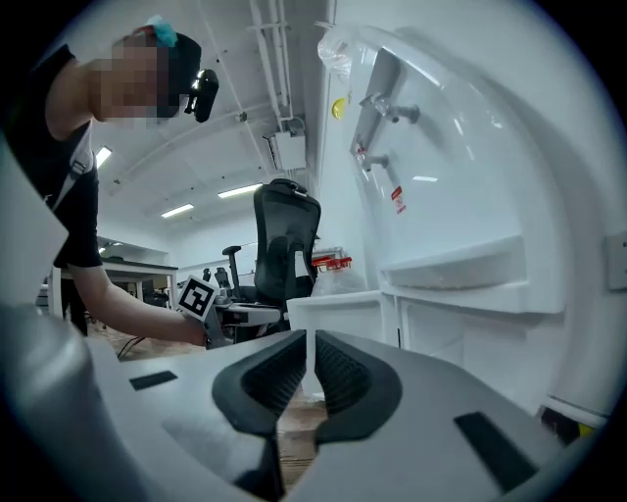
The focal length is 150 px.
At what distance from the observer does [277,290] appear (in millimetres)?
765

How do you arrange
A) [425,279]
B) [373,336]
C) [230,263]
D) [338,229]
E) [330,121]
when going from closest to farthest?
[425,279] → [373,336] → [230,263] → [330,121] → [338,229]

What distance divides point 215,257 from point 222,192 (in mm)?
2092

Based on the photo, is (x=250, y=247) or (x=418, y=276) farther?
(x=250, y=247)

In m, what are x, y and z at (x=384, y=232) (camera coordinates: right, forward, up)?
(0.146, 0.286, 0.048)

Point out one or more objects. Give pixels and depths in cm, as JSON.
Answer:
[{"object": "door", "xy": [338, 315], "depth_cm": 38.1}]

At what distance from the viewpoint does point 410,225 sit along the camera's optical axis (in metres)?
0.214

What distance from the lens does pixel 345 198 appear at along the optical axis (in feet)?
4.420

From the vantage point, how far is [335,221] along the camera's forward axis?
1.897 m

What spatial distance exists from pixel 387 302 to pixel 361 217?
0.872m

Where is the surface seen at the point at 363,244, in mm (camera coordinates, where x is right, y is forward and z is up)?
(381, 1088, 89)

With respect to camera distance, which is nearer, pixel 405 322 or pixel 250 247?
pixel 405 322

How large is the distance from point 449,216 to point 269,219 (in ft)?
2.533

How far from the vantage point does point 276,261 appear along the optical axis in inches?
32.69

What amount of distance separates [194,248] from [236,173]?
9.380ft

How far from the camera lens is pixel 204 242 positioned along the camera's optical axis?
416.3 centimetres

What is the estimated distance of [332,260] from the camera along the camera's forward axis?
0.602 meters

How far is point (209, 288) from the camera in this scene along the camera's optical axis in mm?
225
